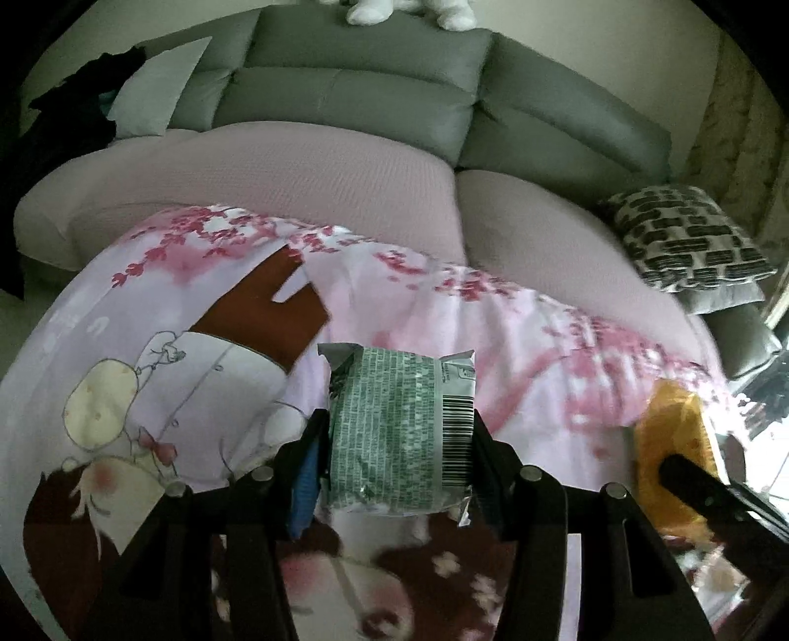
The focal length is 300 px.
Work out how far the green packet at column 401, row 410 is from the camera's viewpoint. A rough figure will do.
0.10 m or so.

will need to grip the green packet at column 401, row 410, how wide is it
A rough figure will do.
0.05 m wide.

